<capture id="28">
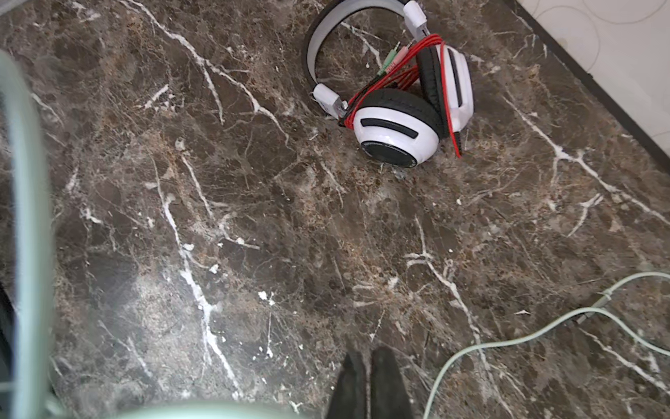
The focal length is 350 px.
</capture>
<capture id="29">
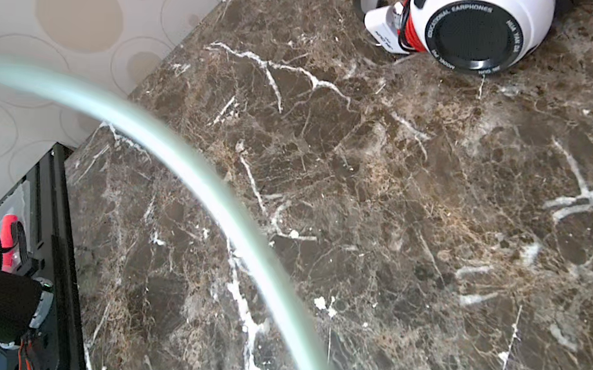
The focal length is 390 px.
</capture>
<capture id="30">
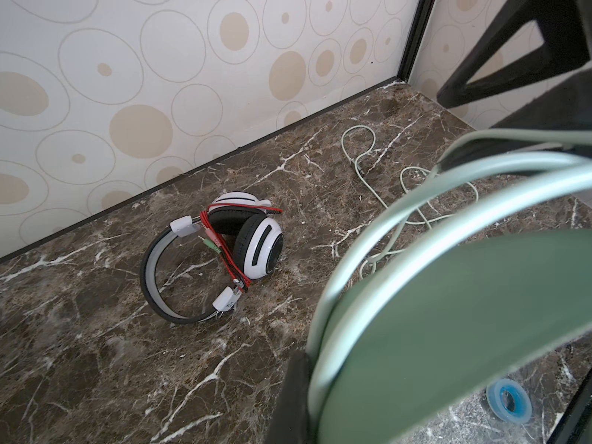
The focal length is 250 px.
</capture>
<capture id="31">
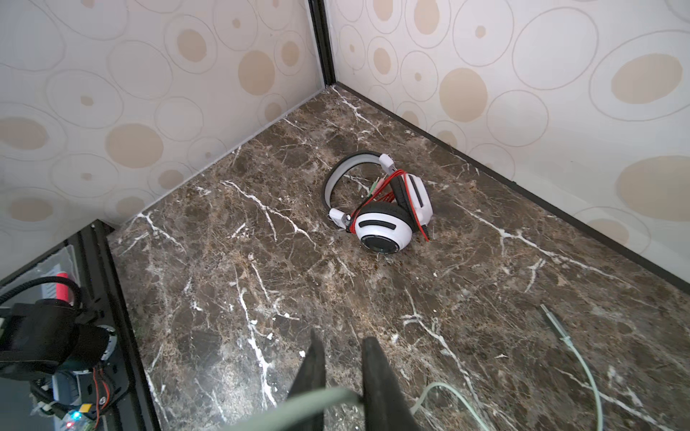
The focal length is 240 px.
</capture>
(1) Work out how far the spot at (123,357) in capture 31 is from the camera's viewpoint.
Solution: That's 40.7cm.
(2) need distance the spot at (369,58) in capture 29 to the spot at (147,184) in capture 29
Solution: Estimated: 29.7cm.
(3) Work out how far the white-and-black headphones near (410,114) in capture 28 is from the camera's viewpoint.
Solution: That's 33.2cm.
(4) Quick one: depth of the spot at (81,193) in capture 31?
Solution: Estimated at 54.0cm.
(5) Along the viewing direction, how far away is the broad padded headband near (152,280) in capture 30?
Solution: I'd estimate 42.5cm.
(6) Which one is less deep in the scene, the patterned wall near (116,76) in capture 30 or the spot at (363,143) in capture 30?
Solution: The patterned wall near (116,76) in capture 30 is closest.
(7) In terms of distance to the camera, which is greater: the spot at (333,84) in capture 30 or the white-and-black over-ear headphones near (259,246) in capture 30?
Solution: the spot at (333,84) in capture 30
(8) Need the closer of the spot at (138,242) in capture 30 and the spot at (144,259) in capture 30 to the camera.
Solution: The spot at (144,259) in capture 30, by the look of it.
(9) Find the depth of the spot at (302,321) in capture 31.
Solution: The spot at (302,321) in capture 31 sits about 40.8cm away.
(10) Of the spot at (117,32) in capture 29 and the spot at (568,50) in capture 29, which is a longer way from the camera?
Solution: the spot at (117,32) in capture 29
